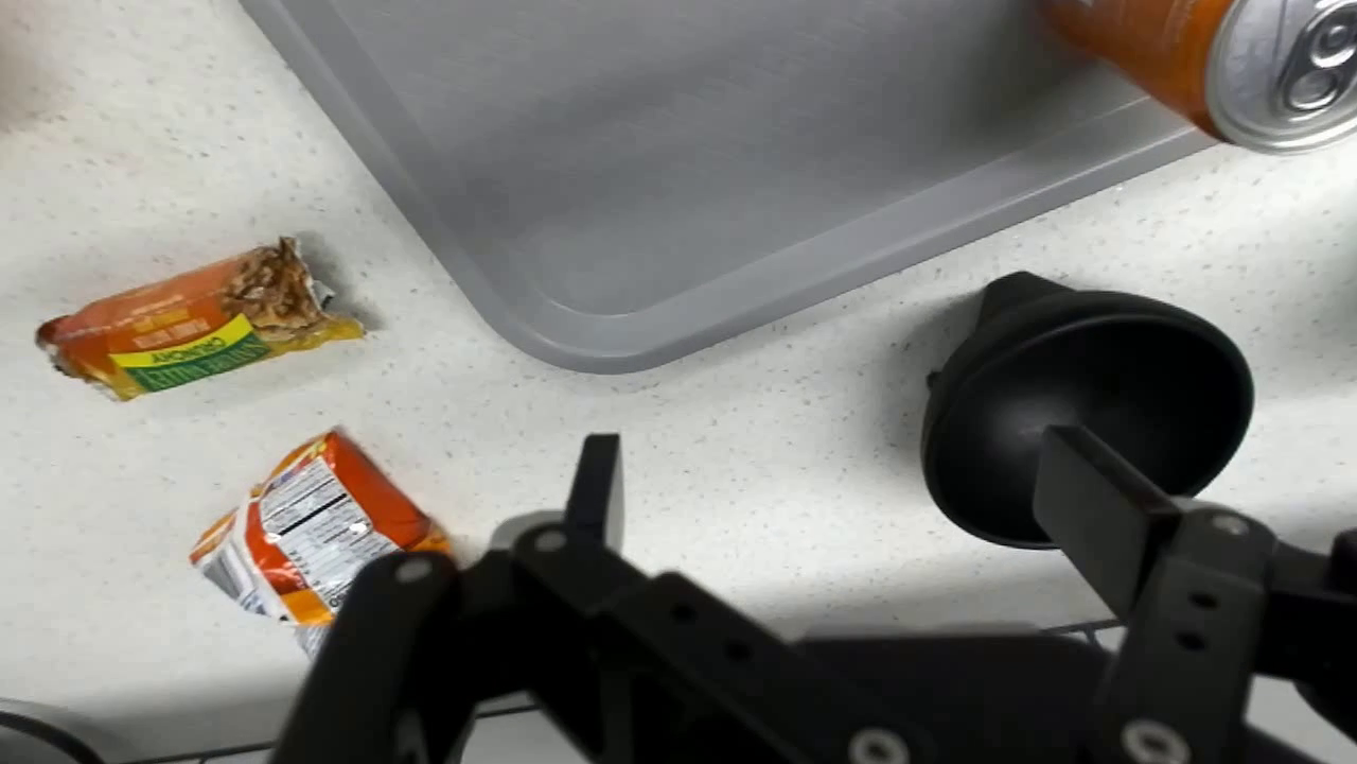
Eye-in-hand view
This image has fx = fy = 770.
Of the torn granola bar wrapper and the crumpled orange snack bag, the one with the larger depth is the crumpled orange snack bag.
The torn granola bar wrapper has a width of 43 mm.
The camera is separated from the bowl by 317 mm.
